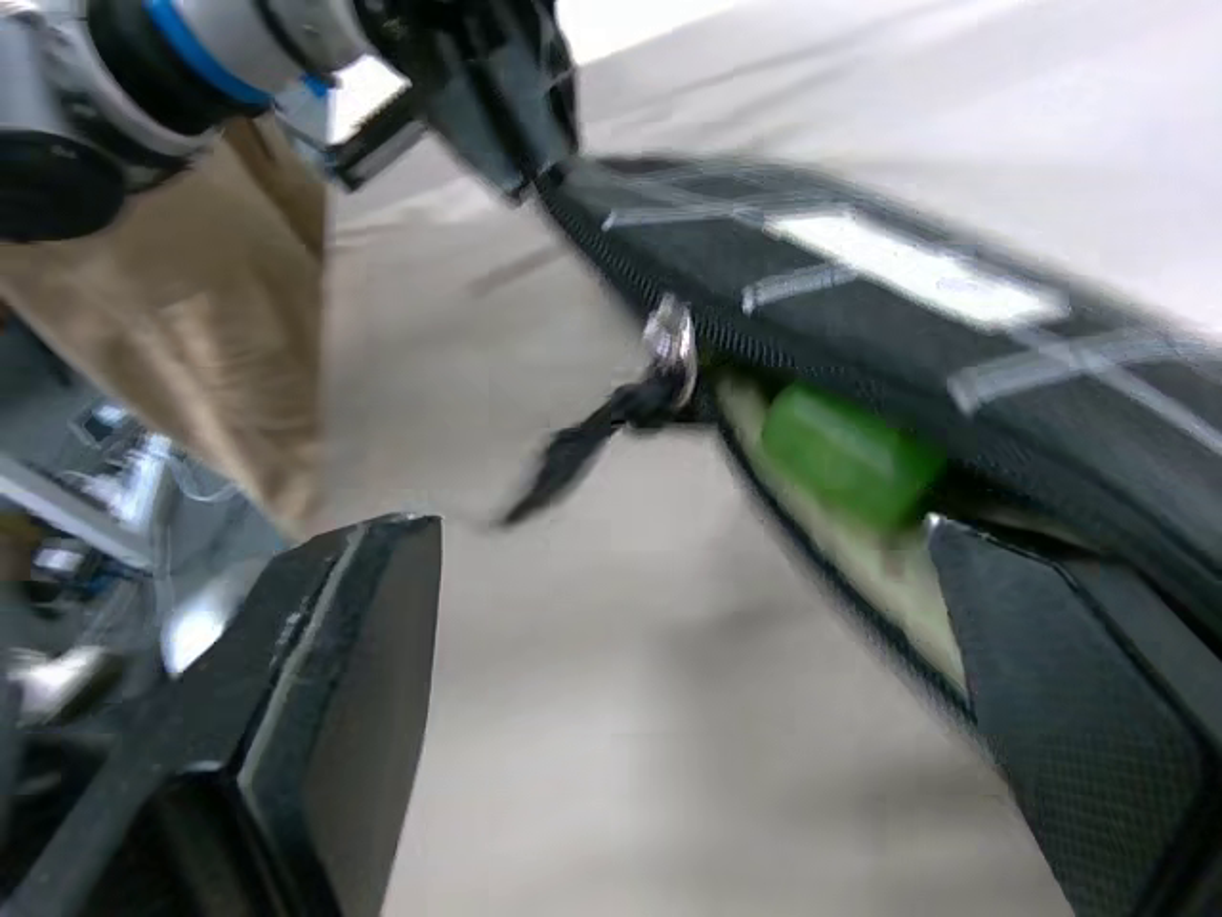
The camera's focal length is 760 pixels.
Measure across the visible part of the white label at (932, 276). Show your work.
Actual size ≈ 5.0 cm
Edge pixels: (783, 217), (1046, 322)
Size in pixels = √((1046 − 783)² + (322 − 217)²) = 283 px
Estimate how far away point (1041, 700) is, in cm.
7.5
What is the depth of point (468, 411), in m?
0.246
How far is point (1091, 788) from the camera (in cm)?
6.8
